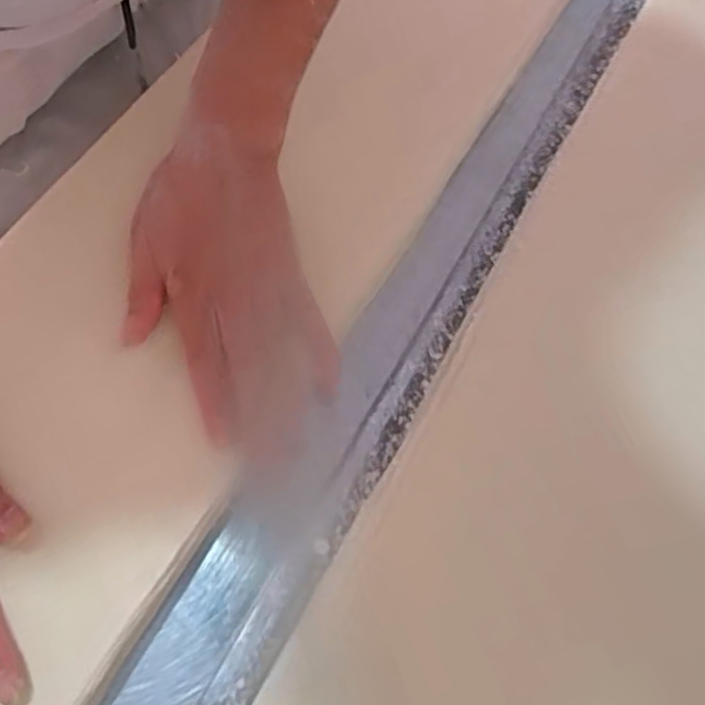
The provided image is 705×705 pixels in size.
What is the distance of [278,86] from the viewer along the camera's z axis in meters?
0.397

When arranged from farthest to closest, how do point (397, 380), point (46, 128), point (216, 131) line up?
point (46, 128) → point (397, 380) → point (216, 131)

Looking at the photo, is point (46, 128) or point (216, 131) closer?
point (216, 131)

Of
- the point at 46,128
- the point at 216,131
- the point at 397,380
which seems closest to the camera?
the point at 216,131

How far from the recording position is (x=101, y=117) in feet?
1.788

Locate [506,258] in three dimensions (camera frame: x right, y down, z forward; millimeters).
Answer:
(96, -67, 477)

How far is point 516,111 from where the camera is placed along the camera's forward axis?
55.4cm

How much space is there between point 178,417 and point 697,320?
1.121ft

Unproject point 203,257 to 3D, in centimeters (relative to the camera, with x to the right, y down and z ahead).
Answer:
(-9.1, -5.9, 41.2)

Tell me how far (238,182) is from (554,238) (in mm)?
227

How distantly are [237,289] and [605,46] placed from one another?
35.7cm

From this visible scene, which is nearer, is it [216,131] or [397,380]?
[216,131]

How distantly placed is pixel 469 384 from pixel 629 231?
0.190 meters

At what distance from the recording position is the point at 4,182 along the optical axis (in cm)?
49.7

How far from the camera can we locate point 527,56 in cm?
54.8

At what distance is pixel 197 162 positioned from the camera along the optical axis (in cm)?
40.7

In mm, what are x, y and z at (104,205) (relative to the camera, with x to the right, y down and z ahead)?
(-184, -109, 490)

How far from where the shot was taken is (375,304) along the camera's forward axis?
1.604 feet

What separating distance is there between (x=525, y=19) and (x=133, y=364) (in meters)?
0.404

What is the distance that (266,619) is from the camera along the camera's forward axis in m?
0.391

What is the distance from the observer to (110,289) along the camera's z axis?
1.571ft

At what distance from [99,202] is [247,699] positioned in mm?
322
